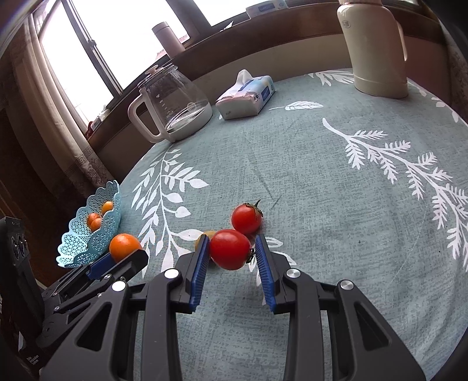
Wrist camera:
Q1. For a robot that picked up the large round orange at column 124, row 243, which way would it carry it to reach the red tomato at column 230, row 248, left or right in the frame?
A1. right

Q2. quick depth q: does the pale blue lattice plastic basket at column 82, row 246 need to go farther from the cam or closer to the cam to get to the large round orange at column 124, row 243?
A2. closer

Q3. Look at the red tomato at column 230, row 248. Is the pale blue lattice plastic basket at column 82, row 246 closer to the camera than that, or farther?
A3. farther

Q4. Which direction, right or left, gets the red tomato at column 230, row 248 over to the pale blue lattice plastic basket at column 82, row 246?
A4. left

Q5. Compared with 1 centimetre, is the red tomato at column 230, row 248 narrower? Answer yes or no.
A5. no

